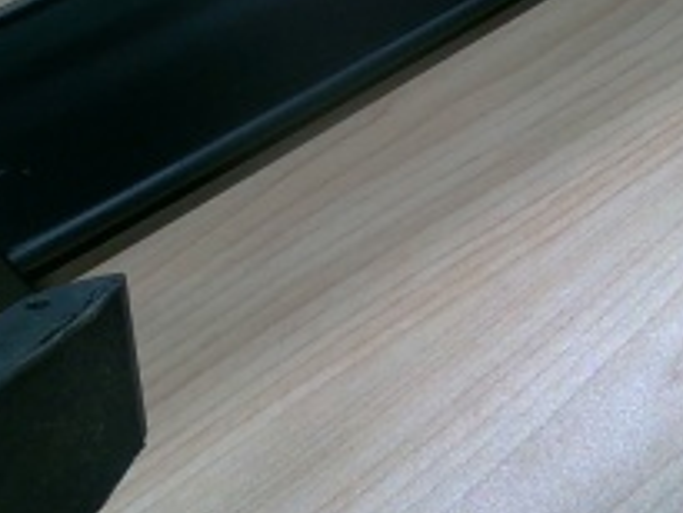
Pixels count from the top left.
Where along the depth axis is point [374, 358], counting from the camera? 17.3 centimeters
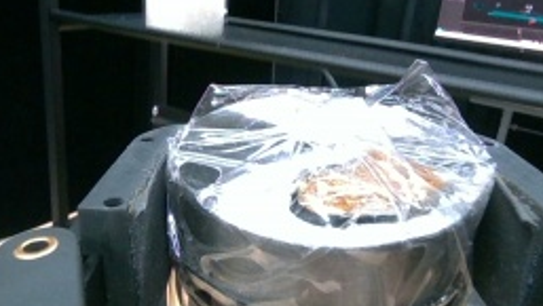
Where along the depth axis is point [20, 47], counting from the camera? 119.9 centimeters
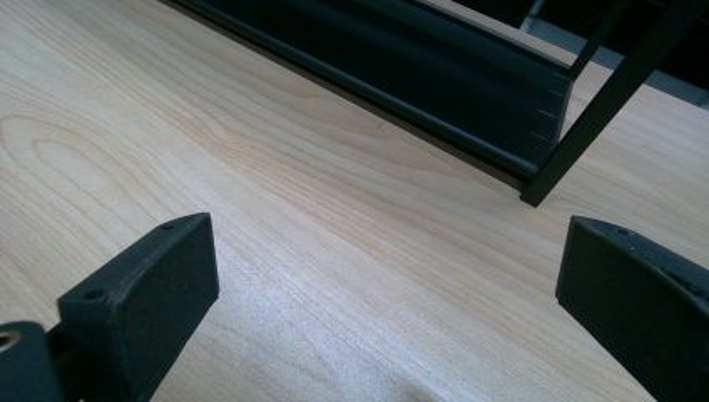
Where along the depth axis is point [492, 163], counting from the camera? 13.1 centimeters
